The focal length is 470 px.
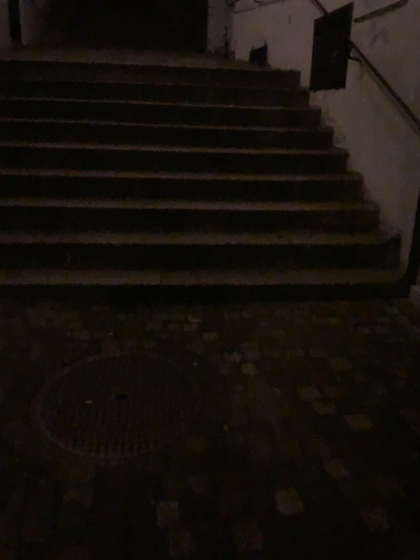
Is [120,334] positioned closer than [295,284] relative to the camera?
Yes

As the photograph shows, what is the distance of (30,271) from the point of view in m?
2.81

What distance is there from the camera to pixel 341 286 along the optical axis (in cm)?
289

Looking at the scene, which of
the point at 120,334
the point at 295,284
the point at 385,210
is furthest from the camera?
the point at 385,210

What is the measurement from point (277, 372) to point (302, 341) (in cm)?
31

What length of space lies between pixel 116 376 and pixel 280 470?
87 cm

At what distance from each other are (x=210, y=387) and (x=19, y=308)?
118cm

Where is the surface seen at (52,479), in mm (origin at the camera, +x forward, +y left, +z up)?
(1568, 522, -684)

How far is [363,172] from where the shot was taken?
139 inches

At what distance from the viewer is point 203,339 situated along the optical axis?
8.07 feet

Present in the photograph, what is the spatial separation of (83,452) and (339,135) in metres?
3.23

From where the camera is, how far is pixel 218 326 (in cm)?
258

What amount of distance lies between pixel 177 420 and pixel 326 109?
10.8 ft

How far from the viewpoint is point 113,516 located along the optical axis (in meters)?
1.46

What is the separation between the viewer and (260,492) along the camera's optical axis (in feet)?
5.01

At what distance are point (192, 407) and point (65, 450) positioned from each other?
53 centimetres

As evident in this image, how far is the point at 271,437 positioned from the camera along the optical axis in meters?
1.77

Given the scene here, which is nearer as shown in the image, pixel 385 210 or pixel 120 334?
pixel 120 334

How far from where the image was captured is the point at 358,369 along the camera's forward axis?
217 centimetres

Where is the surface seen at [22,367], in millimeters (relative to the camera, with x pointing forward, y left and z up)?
(2137, 851, -425)

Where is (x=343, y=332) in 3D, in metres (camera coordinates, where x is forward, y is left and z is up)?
(2.49, -0.71, -0.31)

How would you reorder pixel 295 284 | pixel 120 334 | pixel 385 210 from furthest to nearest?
pixel 385 210, pixel 295 284, pixel 120 334
